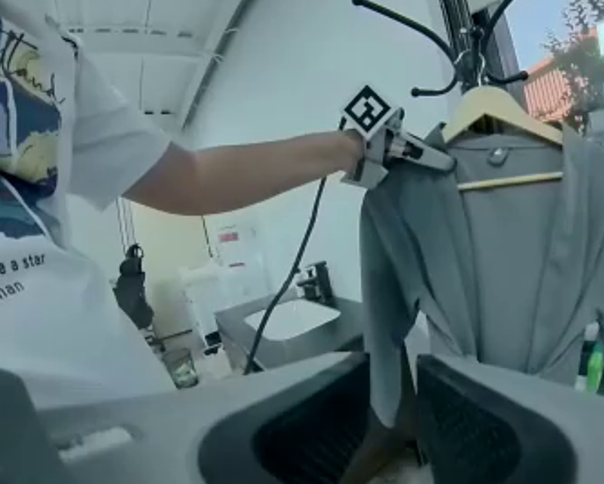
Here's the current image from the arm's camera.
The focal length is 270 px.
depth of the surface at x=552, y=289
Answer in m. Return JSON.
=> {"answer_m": 0.29}
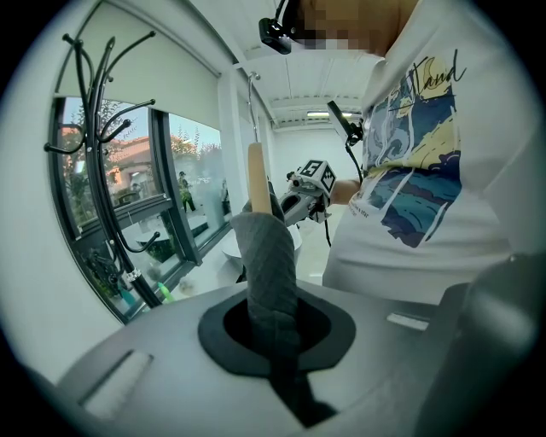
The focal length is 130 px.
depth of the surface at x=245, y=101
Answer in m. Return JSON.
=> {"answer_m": 2.03}
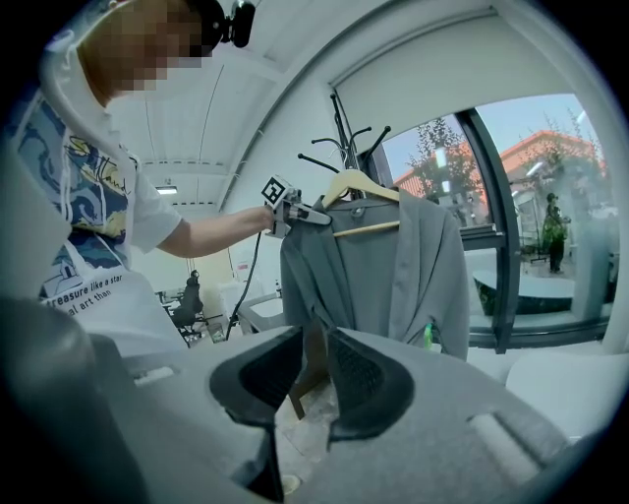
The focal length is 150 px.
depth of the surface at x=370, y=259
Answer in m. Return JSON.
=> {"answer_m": 0.35}
